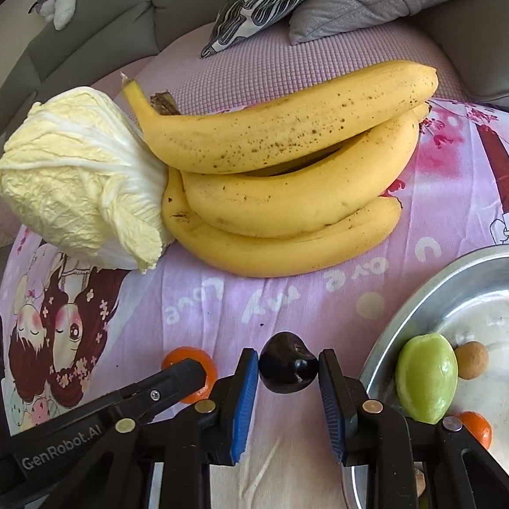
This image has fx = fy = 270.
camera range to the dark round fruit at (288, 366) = 11.1 centimetres
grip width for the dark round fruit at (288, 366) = 2.5 centimetres
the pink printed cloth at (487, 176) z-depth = 17.3 centimetres
